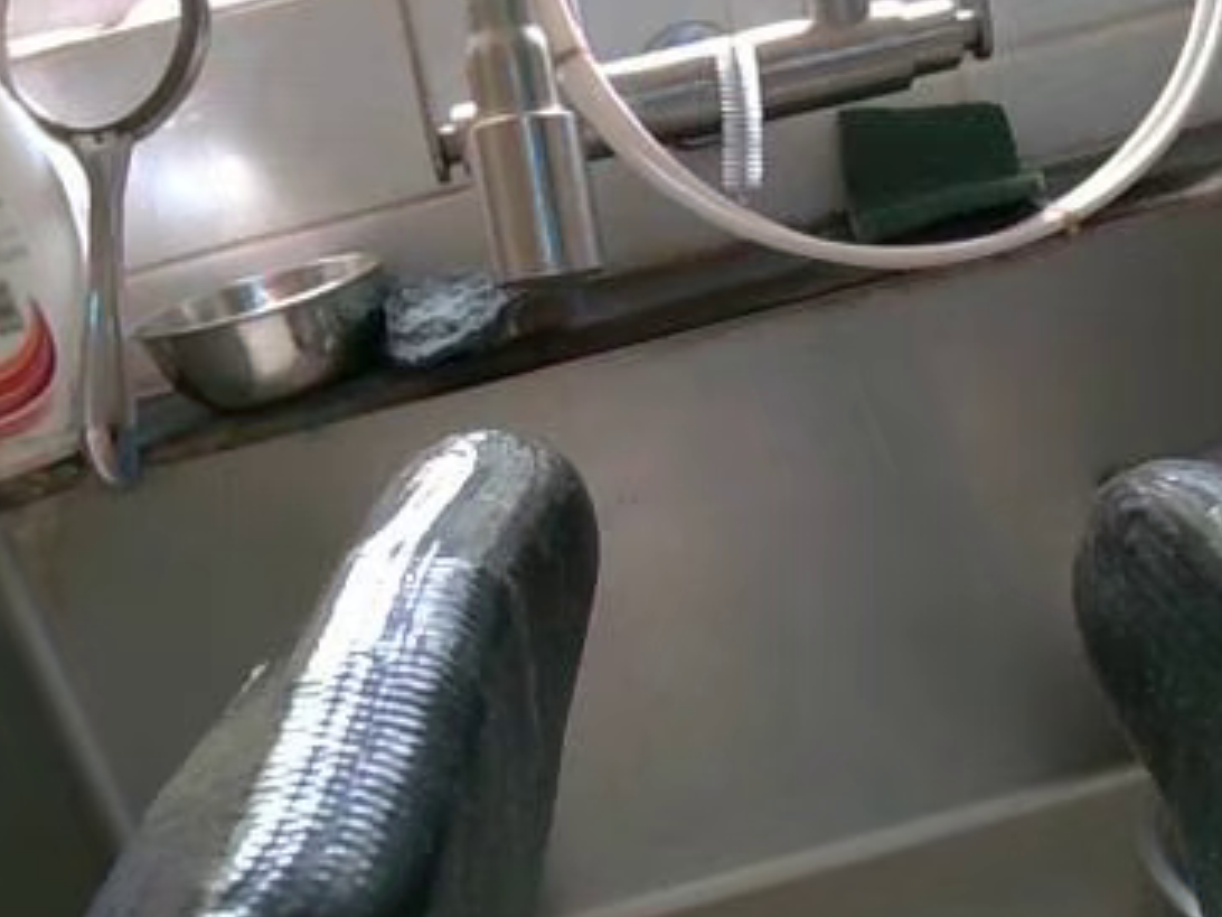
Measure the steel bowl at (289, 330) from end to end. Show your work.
Physical size ≈ 7.5 cm
Opposite edges: (165, 372), (384, 298)
Size in pixels = √((384 − 165)² + (372 − 298)²) = 231 px
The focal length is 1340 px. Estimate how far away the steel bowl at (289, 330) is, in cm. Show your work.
Depth = focal length × physical size ÷ size in pixels = 1340 × 7.5 ÷ 231 = 43.5 cm
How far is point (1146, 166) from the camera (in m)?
0.45
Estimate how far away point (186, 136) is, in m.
0.46
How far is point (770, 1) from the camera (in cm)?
46.6
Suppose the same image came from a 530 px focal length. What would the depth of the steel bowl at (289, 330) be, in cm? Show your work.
Depth = focal length × physical size ÷ size in pixels = 530 × 7.5 ÷ 231 = 17.2 cm
